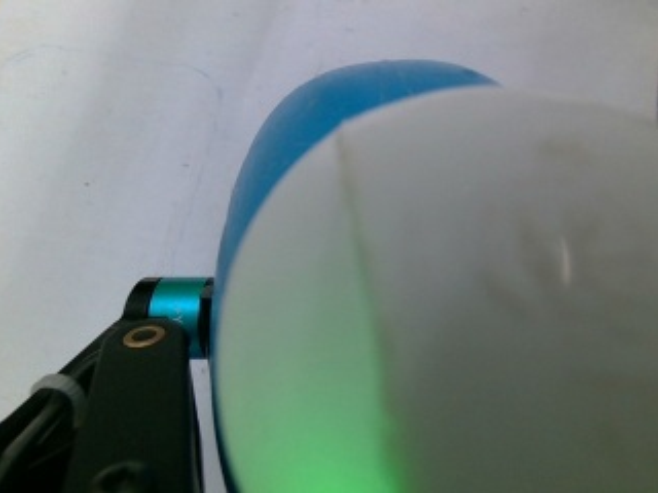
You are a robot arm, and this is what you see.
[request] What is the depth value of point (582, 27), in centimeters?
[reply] 31cm
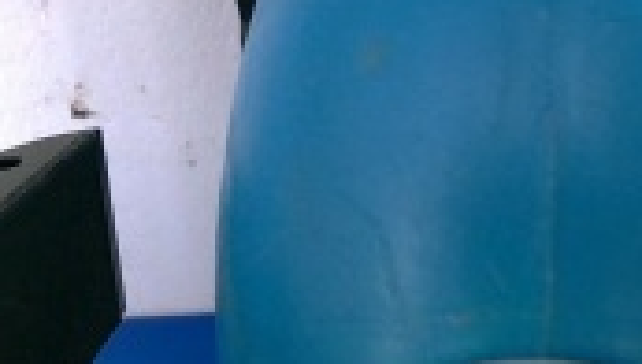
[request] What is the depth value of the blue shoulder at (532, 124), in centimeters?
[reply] 7cm
